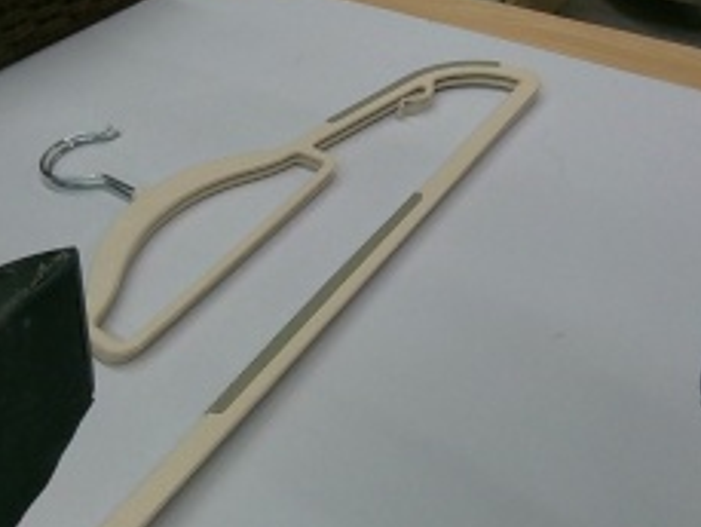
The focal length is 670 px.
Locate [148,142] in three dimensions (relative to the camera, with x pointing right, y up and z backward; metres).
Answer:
(-0.118, 0.071, -0.384)

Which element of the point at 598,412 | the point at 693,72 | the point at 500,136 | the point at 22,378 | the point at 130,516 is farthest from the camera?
the point at 693,72

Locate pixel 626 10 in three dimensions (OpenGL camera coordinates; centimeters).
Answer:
(74.1, 68.1, -176.6)

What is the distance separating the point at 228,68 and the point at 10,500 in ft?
1.321

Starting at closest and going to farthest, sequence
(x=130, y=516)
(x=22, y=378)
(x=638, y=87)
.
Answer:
(x=22, y=378) < (x=130, y=516) < (x=638, y=87)

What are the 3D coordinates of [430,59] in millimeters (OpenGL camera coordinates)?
(53, 135, -436)

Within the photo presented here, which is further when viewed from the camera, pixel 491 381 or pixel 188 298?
pixel 188 298

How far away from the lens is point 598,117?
378 millimetres

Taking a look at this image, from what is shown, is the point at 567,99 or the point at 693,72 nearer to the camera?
the point at 567,99

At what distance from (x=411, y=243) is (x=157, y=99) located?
20.6cm

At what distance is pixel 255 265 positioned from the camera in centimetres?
30.9

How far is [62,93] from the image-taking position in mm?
428

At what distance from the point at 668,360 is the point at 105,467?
21.5 cm

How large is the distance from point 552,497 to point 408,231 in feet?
0.443

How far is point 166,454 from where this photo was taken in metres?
0.242

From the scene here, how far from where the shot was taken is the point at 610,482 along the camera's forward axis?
0.748 ft

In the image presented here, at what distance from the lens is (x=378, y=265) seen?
11.84 inches

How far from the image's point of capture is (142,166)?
36.7cm

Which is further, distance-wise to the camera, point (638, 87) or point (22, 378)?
point (638, 87)

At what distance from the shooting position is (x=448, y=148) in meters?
0.367

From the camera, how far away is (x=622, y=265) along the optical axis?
0.978 ft

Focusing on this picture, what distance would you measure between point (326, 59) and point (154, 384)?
0.264 m

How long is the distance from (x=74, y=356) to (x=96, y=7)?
0.481 m
